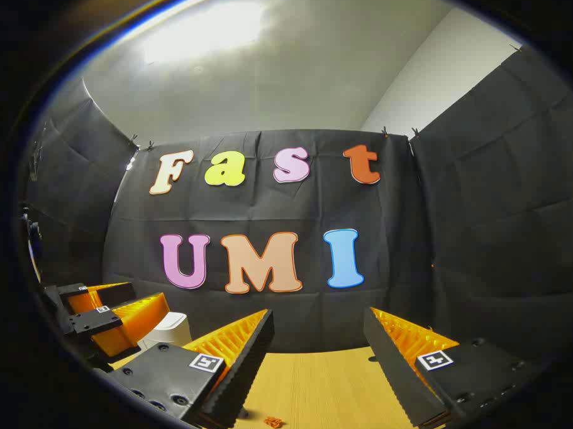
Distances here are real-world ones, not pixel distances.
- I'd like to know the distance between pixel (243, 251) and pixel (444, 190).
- around 41.9 inches
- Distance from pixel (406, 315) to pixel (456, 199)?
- around 27.4 inches
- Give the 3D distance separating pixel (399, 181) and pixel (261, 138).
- around 32.8 inches
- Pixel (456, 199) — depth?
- around 30.1 inches
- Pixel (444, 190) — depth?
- around 33.7 inches
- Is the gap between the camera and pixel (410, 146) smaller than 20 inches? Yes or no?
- no
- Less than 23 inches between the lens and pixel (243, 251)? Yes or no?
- no
